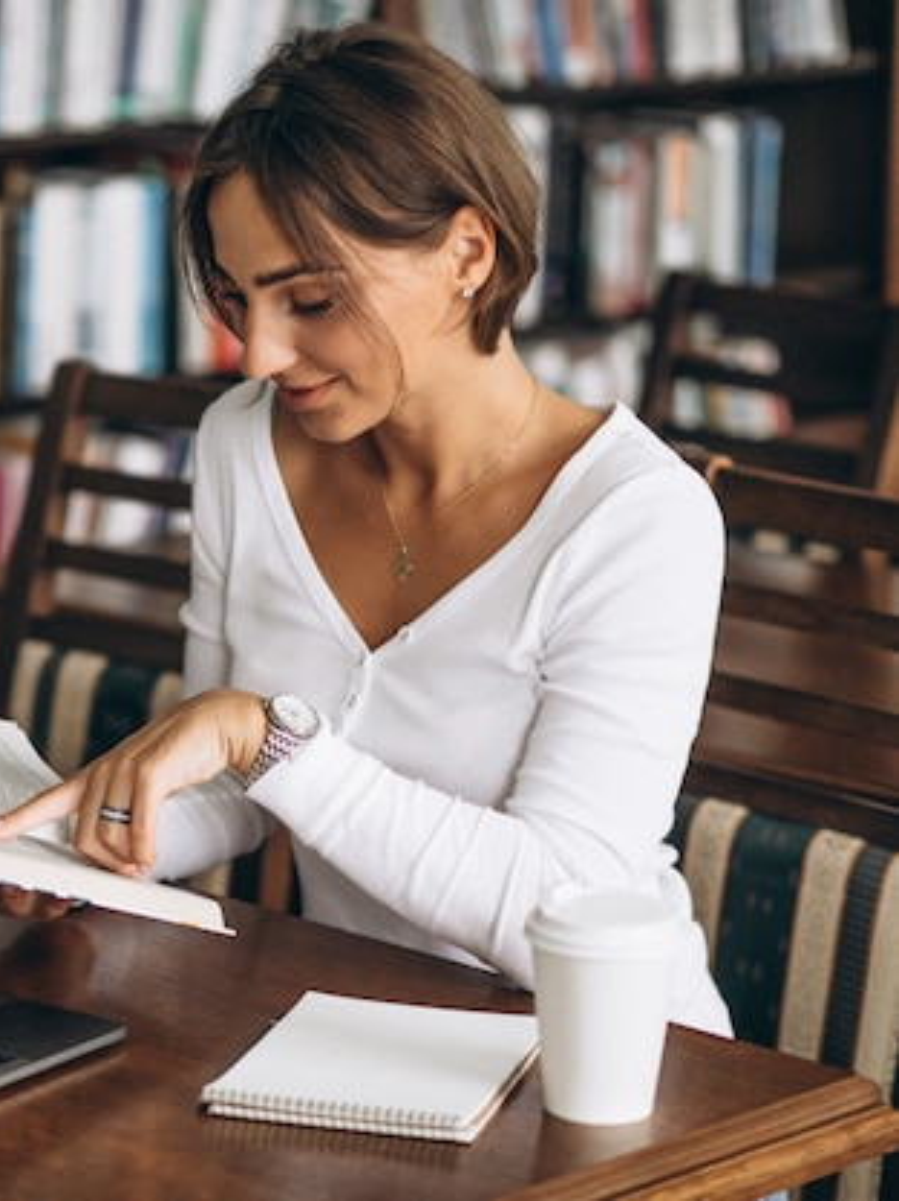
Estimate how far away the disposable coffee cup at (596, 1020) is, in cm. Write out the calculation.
Edges: (611, 888), (575, 1124)
Actual size ≈ 15.3 cm
Size in pixels = sqrt((611 - 575)^2 + (1124 - 888)^2) = 239 px
Focal length ≈ 4000 px
Depth = focal length * actual size / size in pixels = 4000 * 15.3 / 239 = 256.1 cm
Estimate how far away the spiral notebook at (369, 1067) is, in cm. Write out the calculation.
Edges: (199, 1099), (537, 1023)
Actual size ≈ 23.1 cm
Size in pixels = sqrt((537 - 199)^2 + (1099 - 1023)^2) = 346 px
Depth = focal length * actual size / size in pixels = 4000 * 23.1 / 346 = 267.1 cm
